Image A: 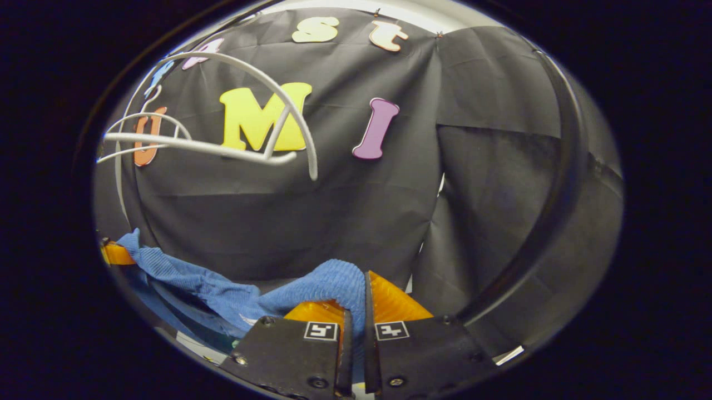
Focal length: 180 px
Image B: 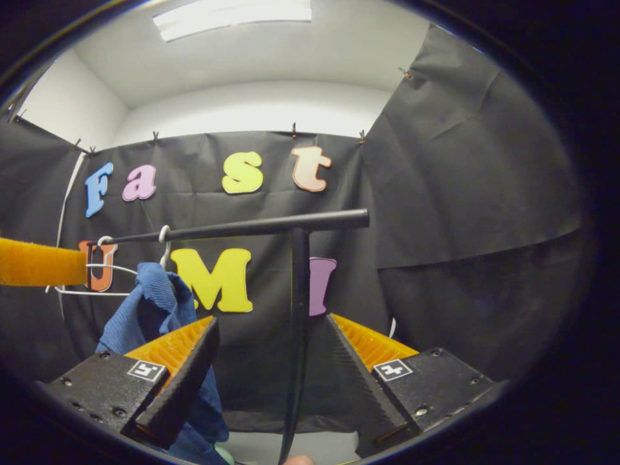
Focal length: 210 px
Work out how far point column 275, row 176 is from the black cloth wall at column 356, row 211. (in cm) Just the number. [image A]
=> 38.6
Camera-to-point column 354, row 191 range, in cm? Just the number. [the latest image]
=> 93.0
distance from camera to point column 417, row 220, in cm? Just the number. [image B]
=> 62.2
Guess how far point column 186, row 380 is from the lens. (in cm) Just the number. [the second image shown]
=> 6.0
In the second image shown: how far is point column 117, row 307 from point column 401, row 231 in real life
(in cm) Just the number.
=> 120.8
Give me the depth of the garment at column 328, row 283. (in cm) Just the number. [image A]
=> 10.1
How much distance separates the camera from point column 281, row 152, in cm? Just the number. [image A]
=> 57.4
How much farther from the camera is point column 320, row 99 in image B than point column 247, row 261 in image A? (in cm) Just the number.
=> 76.0
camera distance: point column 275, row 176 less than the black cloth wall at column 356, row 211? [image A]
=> yes
